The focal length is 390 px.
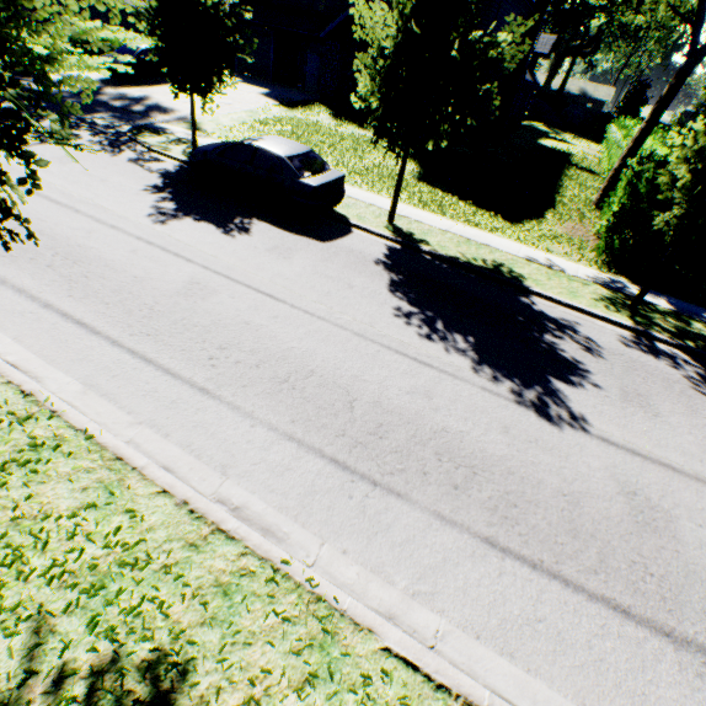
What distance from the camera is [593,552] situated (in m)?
4.66

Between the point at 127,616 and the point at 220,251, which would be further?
the point at 220,251

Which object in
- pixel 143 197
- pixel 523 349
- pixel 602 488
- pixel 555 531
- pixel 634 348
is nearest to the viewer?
pixel 555 531

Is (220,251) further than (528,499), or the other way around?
(220,251)

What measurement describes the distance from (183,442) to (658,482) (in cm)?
663

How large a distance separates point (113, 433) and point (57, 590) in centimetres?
181

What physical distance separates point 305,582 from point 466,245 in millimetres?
10448

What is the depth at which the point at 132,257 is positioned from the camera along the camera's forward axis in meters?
8.02

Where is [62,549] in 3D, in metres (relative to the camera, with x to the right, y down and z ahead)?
(-2.67, 1.79, 3.61)

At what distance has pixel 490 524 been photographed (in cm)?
472

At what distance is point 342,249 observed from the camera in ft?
33.6

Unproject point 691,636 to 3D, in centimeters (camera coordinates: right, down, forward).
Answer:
(352, 294, 410)

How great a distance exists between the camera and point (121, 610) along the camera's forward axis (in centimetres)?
330

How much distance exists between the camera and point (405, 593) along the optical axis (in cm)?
395

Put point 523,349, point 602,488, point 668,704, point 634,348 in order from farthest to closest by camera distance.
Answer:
point 634,348 > point 523,349 > point 602,488 > point 668,704

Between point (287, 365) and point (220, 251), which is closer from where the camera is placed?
point (287, 365)

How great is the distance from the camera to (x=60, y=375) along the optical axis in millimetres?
5332

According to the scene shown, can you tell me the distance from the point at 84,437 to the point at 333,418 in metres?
3.01

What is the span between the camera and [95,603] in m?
3.34

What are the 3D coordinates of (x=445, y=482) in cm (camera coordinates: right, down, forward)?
(119, 166, 507)

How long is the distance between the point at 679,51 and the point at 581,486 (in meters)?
109

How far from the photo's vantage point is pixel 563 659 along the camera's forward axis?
3741 mm

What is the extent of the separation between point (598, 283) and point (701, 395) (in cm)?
450
